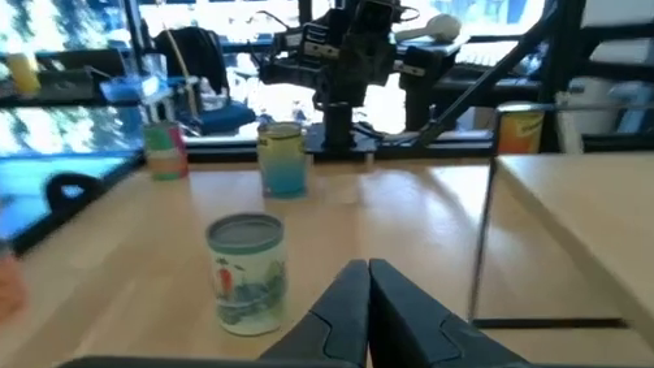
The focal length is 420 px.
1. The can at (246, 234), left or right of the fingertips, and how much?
Should be 7.6 cm left.
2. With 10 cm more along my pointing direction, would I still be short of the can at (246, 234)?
Yes.
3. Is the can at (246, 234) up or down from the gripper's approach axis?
Shift down.
